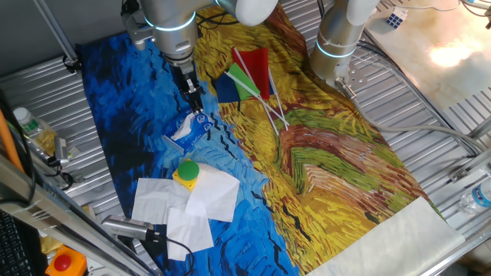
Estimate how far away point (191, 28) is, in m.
0.72
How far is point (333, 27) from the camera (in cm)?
100.0
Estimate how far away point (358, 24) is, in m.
0.98
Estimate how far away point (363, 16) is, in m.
0.95
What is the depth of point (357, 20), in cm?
95.5
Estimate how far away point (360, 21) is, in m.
0.97
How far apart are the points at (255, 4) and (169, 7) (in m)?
0.16
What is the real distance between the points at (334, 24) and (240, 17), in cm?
45.1
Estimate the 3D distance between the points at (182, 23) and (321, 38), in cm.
52.9
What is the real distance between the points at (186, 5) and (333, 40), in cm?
52.5
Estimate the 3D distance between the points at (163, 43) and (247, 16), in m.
0.19
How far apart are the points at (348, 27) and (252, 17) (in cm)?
44.6
